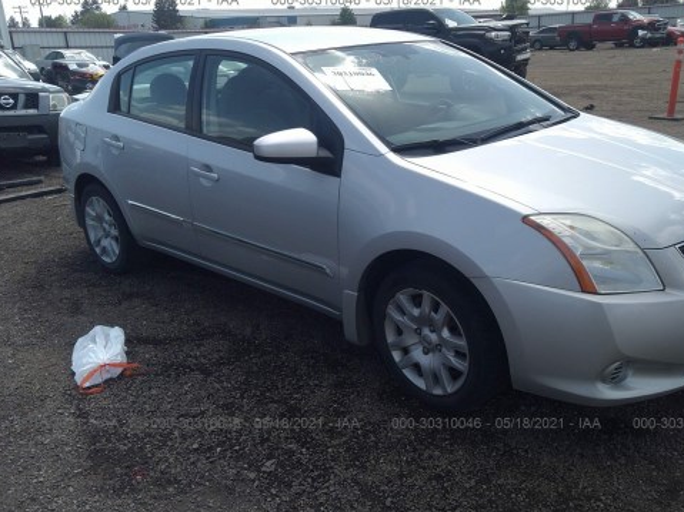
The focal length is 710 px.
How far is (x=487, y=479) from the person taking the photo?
2.69m

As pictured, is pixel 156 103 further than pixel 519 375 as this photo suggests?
Yes

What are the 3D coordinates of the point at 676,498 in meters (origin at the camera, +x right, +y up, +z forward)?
(1.21, -0.88, 2.50)

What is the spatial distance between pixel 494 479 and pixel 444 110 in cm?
188

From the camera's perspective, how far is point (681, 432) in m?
2.86

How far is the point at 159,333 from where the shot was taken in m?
4.15

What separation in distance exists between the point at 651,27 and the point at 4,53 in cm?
2904

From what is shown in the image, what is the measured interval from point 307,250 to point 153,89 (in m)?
1.75

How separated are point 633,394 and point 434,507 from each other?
85cm

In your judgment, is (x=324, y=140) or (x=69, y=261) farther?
(x=69, y=261)

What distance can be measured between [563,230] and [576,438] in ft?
2.98

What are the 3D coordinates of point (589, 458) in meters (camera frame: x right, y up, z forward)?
(0.98, -0.81, 2.76)

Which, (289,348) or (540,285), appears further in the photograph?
(289,348)

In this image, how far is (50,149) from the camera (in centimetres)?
882

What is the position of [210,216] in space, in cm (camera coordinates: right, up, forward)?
(-72, 22, 394)

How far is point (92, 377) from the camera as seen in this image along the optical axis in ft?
11.9

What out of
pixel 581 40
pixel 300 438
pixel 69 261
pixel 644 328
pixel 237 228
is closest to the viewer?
pixel 644 328

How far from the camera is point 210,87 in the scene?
3996mm

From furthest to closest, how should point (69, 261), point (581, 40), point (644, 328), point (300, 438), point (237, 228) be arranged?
point (581, 40) > point (69, 261) > point (237, 228) > point (300, 438) > point (644, 328)

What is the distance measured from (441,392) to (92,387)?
5.80ft

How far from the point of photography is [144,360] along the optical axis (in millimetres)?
3840

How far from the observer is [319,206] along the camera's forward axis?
3305mm

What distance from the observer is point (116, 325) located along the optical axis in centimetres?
428
